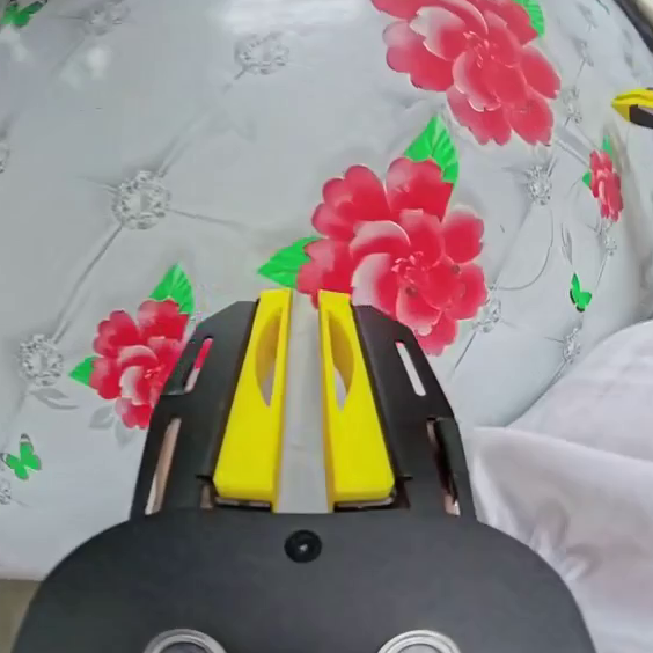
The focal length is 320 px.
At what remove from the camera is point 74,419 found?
16.6 cm

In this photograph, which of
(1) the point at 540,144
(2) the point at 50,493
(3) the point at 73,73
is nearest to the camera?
(3) the point at 73,73

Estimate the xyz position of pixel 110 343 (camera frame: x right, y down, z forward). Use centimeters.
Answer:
(-12.5, 1.2, 16.5)

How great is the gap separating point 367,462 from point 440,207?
0.178 meters

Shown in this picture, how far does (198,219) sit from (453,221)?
0.160m

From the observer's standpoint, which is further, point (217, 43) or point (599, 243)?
point (599, 243)

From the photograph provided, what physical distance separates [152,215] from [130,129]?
0.183ft

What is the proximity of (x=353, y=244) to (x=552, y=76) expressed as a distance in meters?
0.273

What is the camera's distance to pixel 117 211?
0.501 ft

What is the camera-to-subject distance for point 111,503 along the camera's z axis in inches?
6.99

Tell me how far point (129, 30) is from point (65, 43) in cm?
4.9

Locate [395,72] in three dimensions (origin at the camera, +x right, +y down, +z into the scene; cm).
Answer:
(4.9, -16.8, 17.4)

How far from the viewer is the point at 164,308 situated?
169 millimetres

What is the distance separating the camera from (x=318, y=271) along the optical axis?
186 millimetres

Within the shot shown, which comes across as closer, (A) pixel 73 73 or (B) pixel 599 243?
(A) pixel 73 73

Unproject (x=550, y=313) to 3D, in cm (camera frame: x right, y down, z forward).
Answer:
(18.6, -0.7, 23.5)

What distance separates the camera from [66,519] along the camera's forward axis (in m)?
0.171

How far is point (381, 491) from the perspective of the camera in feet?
0.214

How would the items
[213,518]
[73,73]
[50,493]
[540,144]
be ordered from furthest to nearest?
[540,144] > [50,493] > [73,73] > [213,518]

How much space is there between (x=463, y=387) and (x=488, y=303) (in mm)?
62

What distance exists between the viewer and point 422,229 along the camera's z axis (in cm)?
19.6

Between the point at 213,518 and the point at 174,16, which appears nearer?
the point at 213,518

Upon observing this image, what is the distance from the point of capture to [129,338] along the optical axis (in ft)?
0.549
